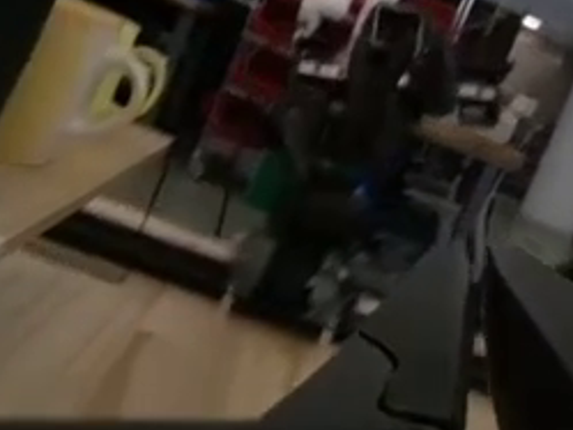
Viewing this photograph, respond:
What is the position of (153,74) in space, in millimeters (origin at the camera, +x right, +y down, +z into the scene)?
(-106, -115, 627)

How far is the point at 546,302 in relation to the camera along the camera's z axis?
0.079 meters

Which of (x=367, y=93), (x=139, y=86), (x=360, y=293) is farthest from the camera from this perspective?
(x=360, y=293)

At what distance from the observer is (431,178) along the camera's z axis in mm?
2662

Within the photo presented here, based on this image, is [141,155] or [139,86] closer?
[139,86]

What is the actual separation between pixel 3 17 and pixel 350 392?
1.226 ft

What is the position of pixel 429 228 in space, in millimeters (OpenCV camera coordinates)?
(521, 50, 2676)

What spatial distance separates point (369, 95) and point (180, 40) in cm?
332.4

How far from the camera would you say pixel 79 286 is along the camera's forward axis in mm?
710

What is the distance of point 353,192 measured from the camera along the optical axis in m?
0.771

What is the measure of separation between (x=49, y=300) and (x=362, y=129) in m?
0.301

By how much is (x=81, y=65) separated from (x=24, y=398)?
221 millimetres

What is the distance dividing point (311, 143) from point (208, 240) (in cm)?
21.3

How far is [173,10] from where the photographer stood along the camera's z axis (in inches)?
148.08

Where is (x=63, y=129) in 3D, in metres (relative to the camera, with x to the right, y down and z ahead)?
(-0.140, -0.056, 0.506)

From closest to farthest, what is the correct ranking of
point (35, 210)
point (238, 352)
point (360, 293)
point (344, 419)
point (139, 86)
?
point (344, 419), point (35, 210), point (139, 86), point (238, 352), point (360, 293)

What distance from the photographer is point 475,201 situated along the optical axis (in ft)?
8.143

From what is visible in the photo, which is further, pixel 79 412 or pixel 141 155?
pixel 141 155

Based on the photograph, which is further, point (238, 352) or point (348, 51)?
point (238, 352)

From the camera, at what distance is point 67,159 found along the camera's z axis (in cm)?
53.5

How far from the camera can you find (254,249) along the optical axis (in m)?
0.827

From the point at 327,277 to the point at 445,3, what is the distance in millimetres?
3952

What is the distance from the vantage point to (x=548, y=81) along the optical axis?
463.3 centimetres
